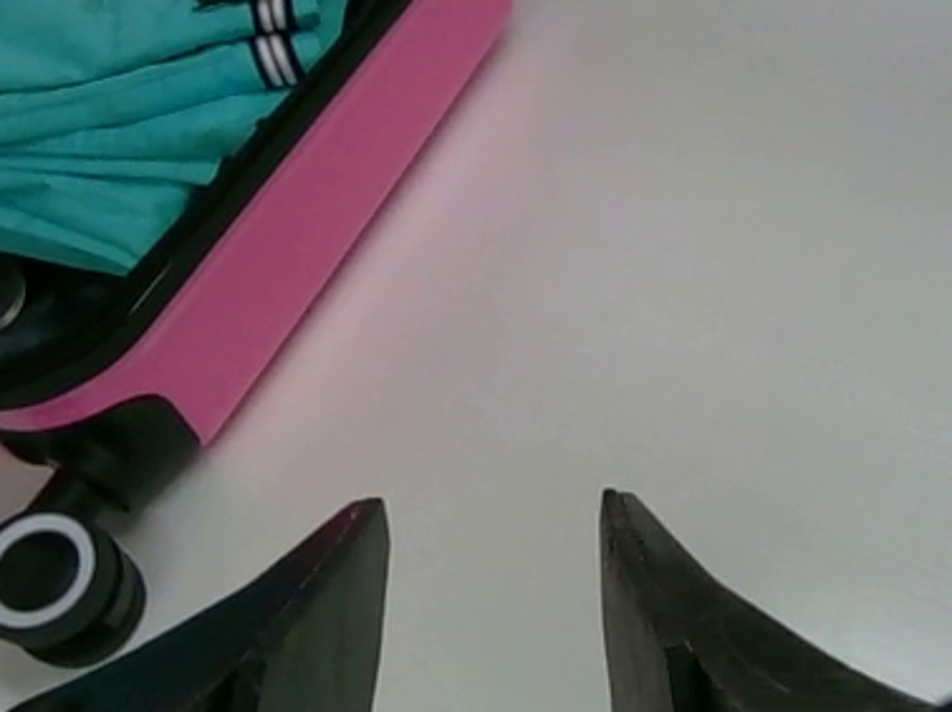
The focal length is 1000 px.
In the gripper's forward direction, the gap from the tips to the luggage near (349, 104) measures 0.30 meters.
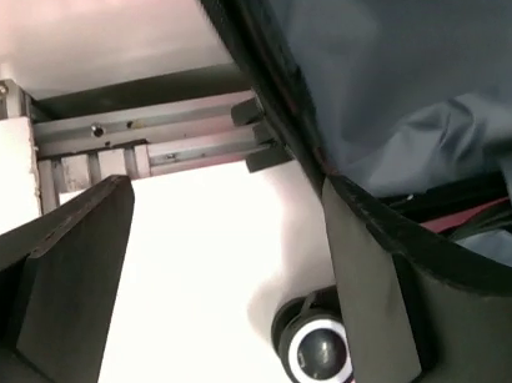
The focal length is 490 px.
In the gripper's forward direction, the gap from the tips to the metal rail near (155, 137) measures 0.18 meters.
